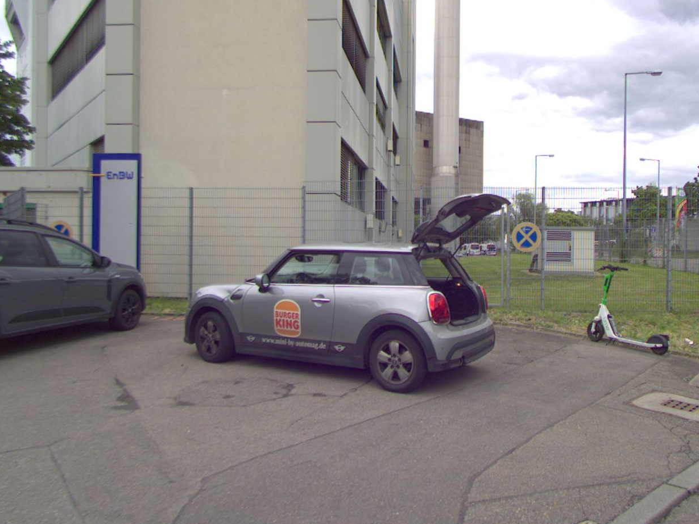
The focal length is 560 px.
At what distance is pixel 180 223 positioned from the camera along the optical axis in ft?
47.2

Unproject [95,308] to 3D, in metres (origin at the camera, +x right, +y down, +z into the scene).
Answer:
(-3.62, 0.63, 8.43)

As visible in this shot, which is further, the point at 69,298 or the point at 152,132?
the point at 152,132

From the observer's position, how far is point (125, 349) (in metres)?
7.53

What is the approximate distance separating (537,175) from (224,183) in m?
55.8

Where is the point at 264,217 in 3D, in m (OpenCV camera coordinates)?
(-2.06, -1.05, 14.01)

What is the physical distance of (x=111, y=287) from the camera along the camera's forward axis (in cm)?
873

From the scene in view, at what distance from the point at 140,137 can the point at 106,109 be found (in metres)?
0.97

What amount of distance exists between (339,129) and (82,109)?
8426 millimetres

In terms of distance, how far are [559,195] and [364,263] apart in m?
6.74

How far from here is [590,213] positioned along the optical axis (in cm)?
1106

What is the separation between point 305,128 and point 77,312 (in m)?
7.32

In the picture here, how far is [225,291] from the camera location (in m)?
6.76

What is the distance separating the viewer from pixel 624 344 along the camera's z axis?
26.0ft

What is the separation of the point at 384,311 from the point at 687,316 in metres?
7.29

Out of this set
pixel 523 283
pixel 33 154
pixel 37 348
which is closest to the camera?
pixel 37 348

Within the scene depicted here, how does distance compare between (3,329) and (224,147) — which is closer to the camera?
(3,329)

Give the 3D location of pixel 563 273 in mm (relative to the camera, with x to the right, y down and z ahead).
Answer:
(8000, 405, 20542)

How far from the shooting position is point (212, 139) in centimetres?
1420

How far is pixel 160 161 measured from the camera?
14.4 m

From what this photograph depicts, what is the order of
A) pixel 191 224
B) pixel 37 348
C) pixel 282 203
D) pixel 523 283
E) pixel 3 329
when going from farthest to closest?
1. pixel 523 283
2. pixel 282 203
3. pixel 191 224
4. pixel 37 348
5. pixel 3 329

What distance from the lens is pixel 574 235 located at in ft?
70.2
